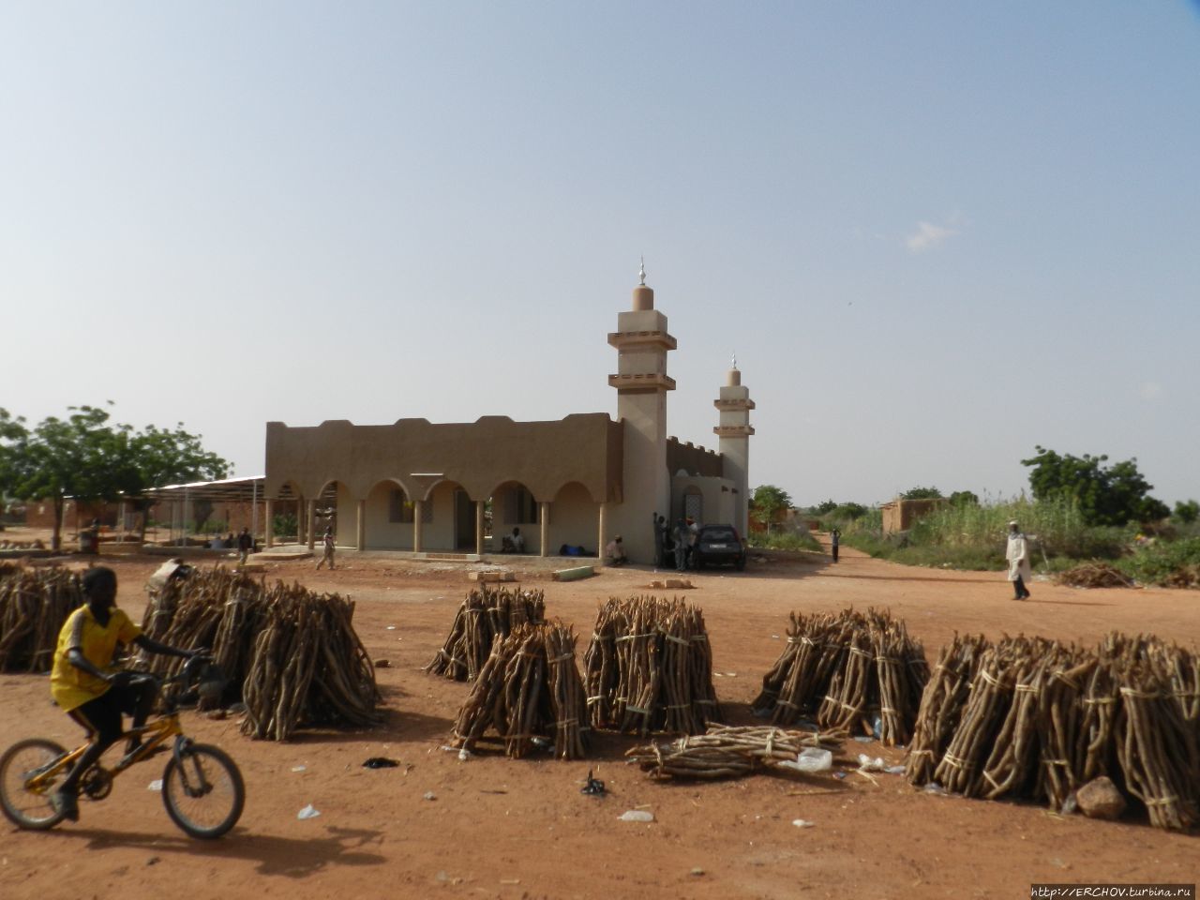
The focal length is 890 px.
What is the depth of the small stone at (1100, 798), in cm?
536.3
